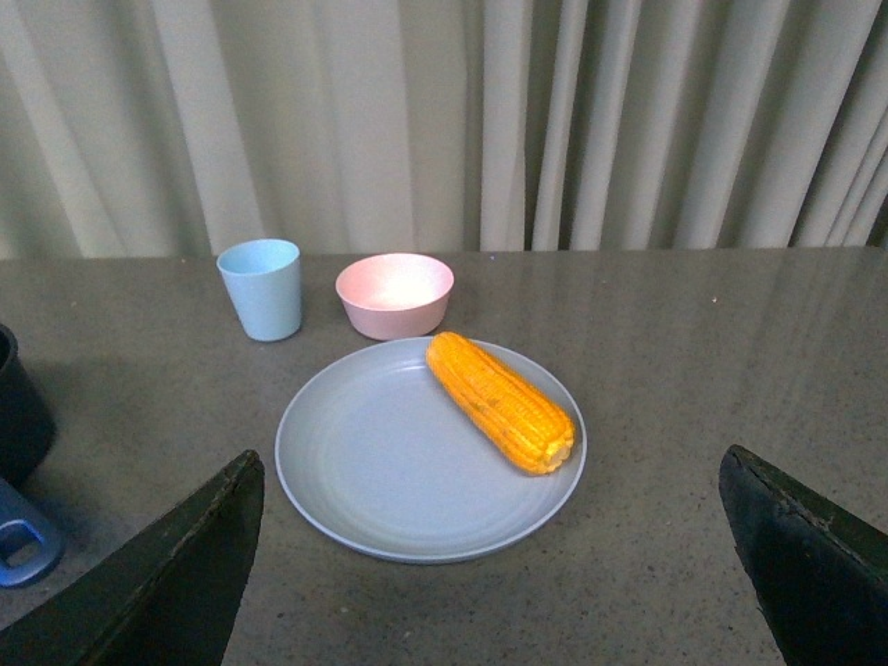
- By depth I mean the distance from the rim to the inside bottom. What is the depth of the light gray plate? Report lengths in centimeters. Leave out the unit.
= 2.3
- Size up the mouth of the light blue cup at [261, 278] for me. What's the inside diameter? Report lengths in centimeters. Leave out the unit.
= 7.2
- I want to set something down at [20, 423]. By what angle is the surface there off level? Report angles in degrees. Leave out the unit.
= 83
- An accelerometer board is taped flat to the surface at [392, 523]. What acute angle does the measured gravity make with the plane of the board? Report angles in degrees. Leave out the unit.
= 89
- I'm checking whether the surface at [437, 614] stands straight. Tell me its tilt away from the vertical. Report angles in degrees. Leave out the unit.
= 90
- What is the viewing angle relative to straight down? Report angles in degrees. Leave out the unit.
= 57
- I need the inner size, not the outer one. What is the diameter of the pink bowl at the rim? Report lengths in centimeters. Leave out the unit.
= 11.2
